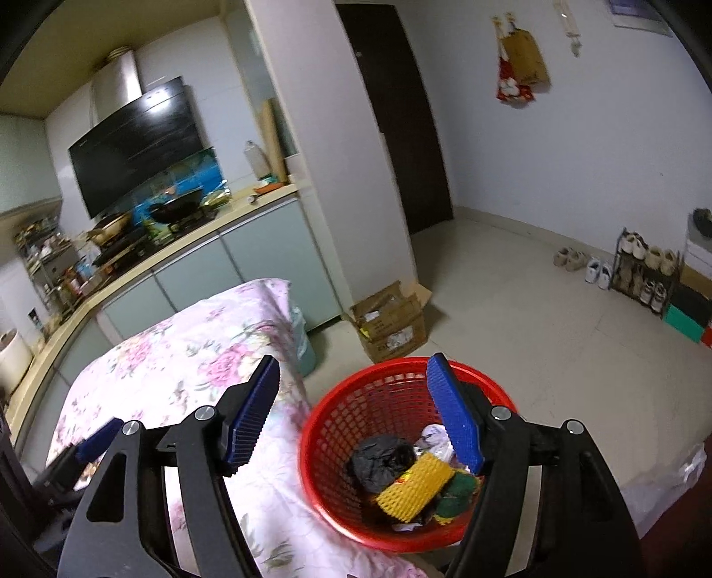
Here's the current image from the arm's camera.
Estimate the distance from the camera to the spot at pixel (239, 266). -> about 44.7 in
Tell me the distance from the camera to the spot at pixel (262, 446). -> about 8.8 in
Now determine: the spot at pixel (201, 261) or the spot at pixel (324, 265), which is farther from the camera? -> the spot at pixel (324, 265)
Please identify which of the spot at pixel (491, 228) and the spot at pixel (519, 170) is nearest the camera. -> the spot at pixel (519, 170)
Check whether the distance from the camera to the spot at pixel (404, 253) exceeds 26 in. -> yes
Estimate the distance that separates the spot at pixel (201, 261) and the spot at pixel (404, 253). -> about 34.6 in
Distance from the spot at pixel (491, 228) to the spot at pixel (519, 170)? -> about 21.8 in
